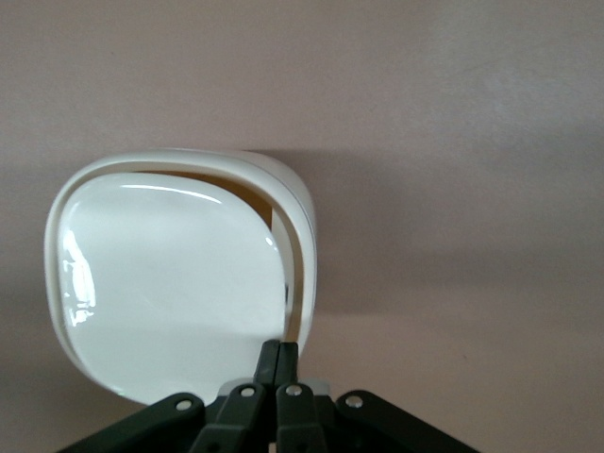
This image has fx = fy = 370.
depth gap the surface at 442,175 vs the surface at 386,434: 0.197 meters
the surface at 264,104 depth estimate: 0.278 meters
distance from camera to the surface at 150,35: 0.270 meters
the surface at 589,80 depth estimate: 0.262 meters
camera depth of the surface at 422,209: 0.291 meters
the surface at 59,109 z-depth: 0.286 meters
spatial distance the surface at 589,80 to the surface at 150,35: 0.325 meters
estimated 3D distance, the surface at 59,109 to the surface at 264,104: 0.164 meters
